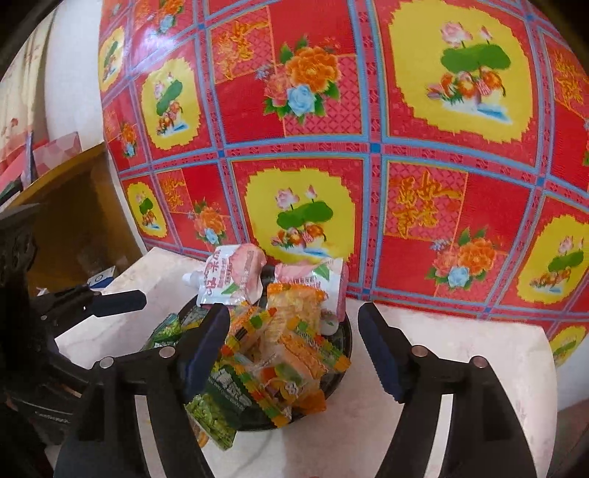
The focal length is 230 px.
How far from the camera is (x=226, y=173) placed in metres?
0.219

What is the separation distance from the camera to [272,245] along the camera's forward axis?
24.9cm

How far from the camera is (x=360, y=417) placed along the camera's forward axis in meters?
0.128

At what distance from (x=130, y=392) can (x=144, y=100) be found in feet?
1.031

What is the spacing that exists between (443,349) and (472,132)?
18.2cm

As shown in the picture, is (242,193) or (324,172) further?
(242,193)

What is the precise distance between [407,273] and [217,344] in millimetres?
177

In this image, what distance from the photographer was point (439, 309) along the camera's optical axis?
7.78 inches

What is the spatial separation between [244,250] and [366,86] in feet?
0.628

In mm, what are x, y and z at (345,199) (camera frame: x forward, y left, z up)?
(184, -42, 39)

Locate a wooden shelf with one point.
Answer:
(74,206)

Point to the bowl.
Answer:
[344,349]

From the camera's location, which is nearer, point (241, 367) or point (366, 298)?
point (241, 367)

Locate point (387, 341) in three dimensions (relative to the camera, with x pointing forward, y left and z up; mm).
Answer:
(79, -37, -38)

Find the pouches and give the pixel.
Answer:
(232, 278)

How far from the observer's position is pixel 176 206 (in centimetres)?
28.6

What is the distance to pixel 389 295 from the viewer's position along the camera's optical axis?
0.717ft

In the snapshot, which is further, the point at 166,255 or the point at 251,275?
the point at 166,255

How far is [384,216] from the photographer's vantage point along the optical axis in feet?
0.581

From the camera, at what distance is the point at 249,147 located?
0.191 metres
